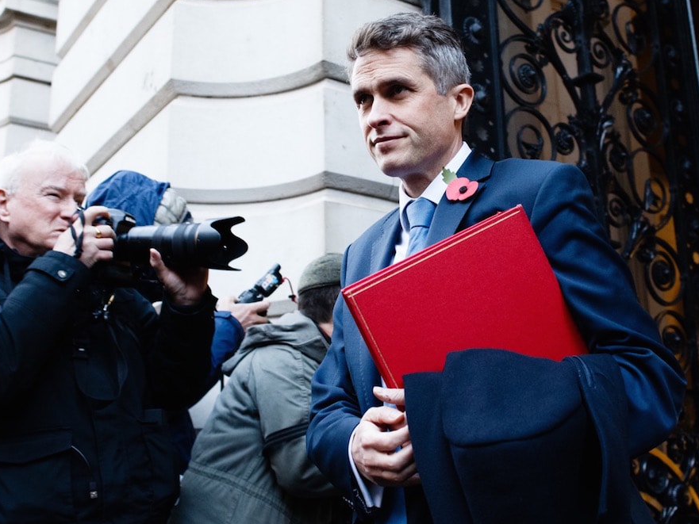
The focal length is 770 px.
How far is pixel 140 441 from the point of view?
7.10ft

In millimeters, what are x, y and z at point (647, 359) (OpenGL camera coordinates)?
(537, -176, -1392)

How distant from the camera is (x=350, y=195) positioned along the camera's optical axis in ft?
11.0

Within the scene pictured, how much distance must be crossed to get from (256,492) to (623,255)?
230 centimetres

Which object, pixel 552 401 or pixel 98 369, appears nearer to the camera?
pixel 552 401

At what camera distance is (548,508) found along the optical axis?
119cm

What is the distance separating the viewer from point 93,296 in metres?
2.23

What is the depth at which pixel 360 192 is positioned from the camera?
3394 millimetres

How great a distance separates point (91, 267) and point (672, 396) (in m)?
1.54

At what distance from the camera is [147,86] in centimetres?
391

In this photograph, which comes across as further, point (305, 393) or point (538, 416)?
point (305, 393)

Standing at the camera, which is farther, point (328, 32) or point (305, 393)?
point (328, 32)

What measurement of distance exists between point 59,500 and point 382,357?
106cm

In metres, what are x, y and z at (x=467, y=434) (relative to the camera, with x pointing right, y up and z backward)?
(0.18, -0.27, -1.20)

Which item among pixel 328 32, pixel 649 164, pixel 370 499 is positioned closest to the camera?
pixel 370 499

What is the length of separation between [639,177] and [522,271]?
3868mm

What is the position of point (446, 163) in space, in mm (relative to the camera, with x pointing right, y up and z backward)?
(222, 226, -1761)

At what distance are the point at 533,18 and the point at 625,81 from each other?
2.75ft

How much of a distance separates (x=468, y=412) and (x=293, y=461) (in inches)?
47.6

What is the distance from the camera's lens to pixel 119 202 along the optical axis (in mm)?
2860

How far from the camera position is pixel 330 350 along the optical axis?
1.89m

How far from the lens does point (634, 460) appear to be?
3524 millimetres

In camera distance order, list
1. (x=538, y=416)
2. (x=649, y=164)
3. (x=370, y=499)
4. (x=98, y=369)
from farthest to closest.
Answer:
(x=649, y=164)
(x=98, y=369)
(x=370, y=499)
(x=538, y=416)
